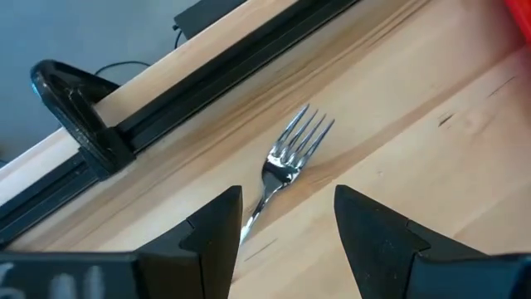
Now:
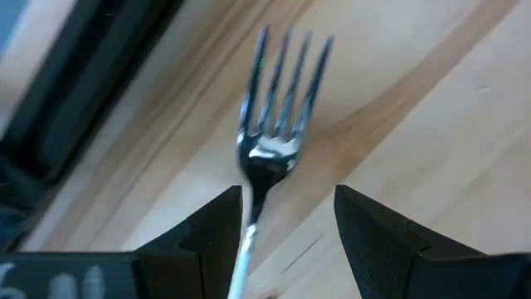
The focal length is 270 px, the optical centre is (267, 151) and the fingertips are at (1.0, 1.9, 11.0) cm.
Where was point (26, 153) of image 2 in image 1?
[126, 138]
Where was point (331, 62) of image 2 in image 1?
[330, 131]
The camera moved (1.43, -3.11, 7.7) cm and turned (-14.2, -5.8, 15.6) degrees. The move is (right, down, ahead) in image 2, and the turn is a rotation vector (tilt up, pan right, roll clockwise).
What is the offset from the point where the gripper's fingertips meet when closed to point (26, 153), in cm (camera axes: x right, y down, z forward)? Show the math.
In image 1: (126, 138)
Lens distortion: small
Corrected for the turn = (126, 138) rotated by (14.2, 5.8, -15.6) degrees = (149, 107)
Disparity in x = 149 - 26 = 123 px
Pixels from centre = 149 - 267 = -118 px
Depth = (focal length * move right - pixels from centre * move ahead) / disparity = (270 * 1.43 - (-118) * 7.7) / 123 = (386.1 - (-908.6)) / 123 = 1294.7 / 123 = 10.5 cm
Right of the camera = (x - centre x) * depth / focal length = (26 - 267) * 10.5 / 270 = -9.4 cm
Down from the camera = (y - centre y) * depth / focal length = (153 - 151) * 10.5 / 270 = 0.1 cm
From the fingertips = (right, down, depth) - fingertips = (-9.4, 0.1, 10.5) - (1.0, 1.9, 11.0) = (-10.4, -1.8, -0.5) cm
Between the fingers? no
